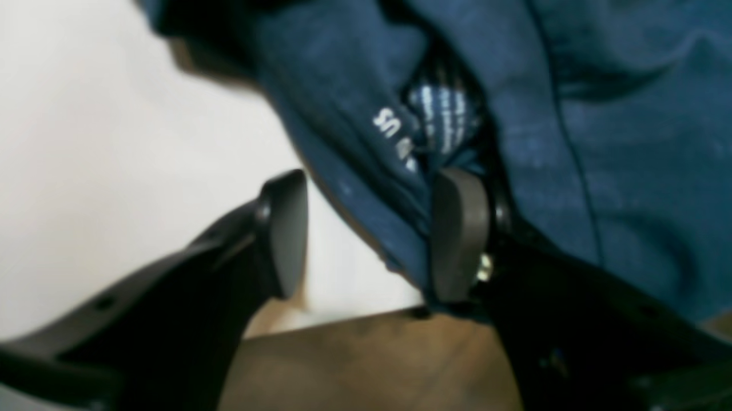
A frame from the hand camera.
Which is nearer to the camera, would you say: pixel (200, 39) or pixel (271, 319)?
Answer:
pixel (200, 39)
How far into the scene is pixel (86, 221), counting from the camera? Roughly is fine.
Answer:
104 mm
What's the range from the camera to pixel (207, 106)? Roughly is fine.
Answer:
101 mm
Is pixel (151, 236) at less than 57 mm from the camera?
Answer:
no
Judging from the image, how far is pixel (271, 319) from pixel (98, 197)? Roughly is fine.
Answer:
75 mm
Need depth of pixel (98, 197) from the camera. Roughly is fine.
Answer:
102 mm
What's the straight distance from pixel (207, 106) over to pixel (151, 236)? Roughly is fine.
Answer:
49 mm
